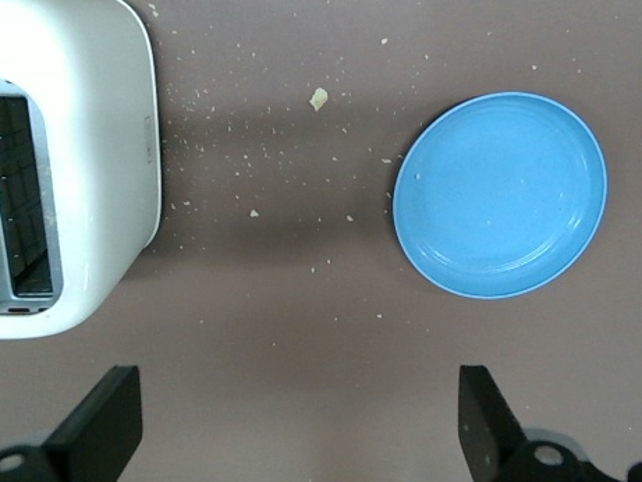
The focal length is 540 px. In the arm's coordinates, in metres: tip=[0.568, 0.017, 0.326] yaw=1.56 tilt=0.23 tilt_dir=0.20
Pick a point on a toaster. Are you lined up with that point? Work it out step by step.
Toaster: pixel (42, 63)
Going straight down, the gripper lands at: (305, 128)
Error right in the picture ≈ -0.144 m
Error up in the picture ≈ 0.078 m
Picture right, in the arm's axes = (cos(yaw), sin(yaw)) = (cos(1.56), sin(1.56)) = (0.011, 1.000)
Picture up, in the arm's axes = (-sin(yaw), cos(yaw)) = (-1.000, 0.011)
Move = error right × picture right + error up × picture up = -0.144 × (0.011, 1.000) + 0.078 × (-1.000, 0.011) = (-0.080, -0.143) m
Goal = tip + move = (0.568, 0.017) + (-0.080, -0.143) = (0.488, -0.126) m
Distance to move = √((-0.080)² + (-0.143)²) = 0.164 m
Lined up (within 0.02 m)? 0.164 ≥ 0.02, so no
